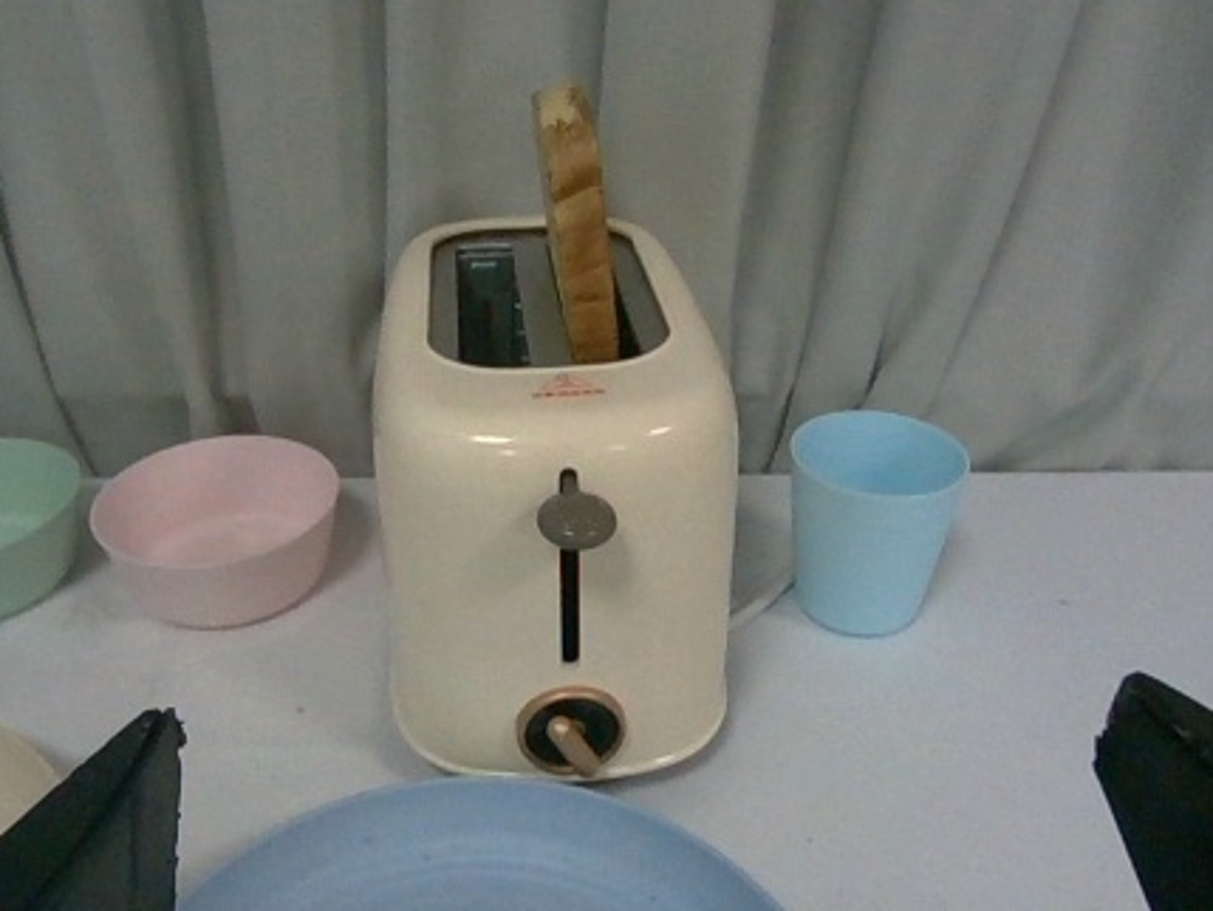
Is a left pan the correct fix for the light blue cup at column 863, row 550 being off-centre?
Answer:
no
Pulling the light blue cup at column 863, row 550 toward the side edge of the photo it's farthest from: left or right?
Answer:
left
